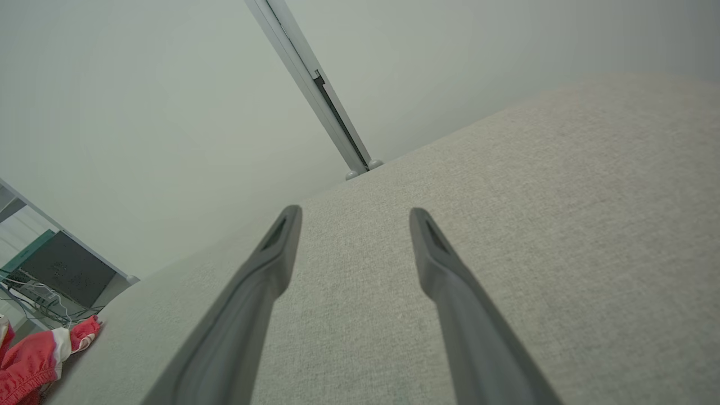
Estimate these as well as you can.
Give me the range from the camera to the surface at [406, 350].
182 millimeters
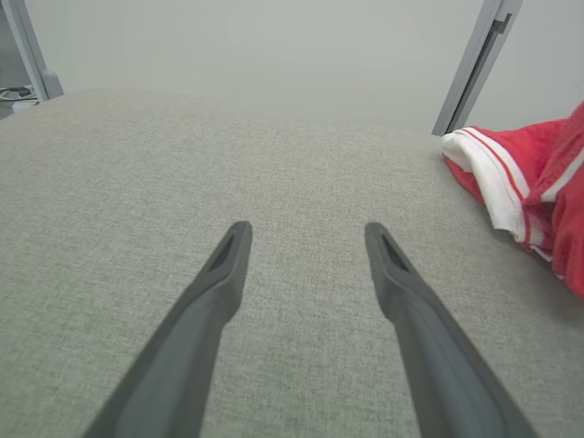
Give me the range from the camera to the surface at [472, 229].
222 millimeters
